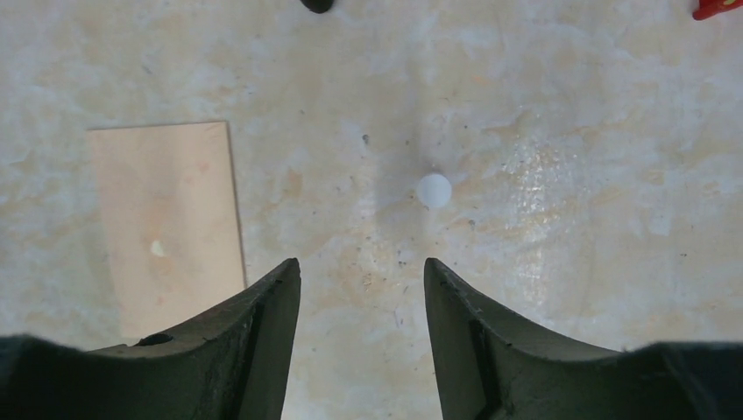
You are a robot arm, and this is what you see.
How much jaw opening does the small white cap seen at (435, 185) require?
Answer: 2.0 cm
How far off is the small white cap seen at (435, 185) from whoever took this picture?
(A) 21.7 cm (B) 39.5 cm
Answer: A
